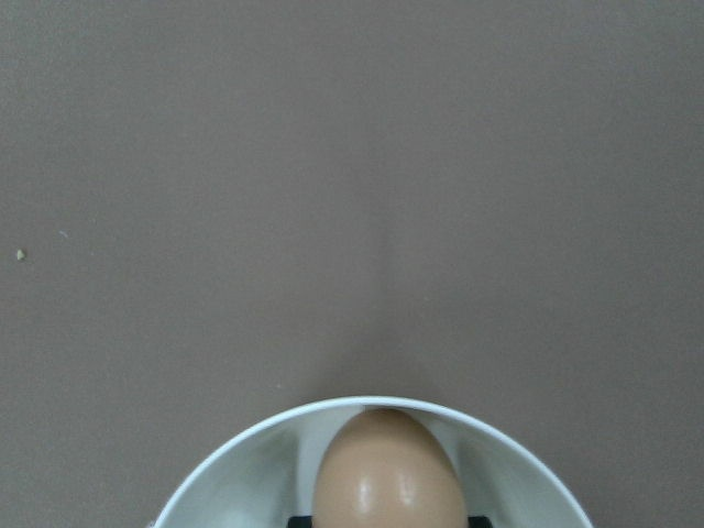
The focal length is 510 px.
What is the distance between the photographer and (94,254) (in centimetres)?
17.4

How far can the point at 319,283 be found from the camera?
0.563 feet

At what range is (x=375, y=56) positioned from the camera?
172mm

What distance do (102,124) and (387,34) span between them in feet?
0.334

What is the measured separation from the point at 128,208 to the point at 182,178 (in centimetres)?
2.1

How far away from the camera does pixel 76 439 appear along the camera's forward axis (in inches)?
6.80

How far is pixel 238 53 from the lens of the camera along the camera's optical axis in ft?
0.570

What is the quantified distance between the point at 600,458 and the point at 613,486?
0.010 metres

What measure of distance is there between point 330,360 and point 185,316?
0.168 ft

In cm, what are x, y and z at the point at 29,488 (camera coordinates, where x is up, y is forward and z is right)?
(-7.5, 17.3, -11.0)

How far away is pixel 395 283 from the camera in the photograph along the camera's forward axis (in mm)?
171

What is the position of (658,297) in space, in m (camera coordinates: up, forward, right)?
(-0.010, 0.168, 0.101)

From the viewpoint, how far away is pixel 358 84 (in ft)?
0.566

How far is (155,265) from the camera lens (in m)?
0.173

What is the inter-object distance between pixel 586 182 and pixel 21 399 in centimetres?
20.4

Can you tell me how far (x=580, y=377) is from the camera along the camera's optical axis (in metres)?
0.169

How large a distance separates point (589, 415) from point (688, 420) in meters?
0.033

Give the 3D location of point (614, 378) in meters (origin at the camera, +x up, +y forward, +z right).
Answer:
(-0.037, 0.168, 0.086)
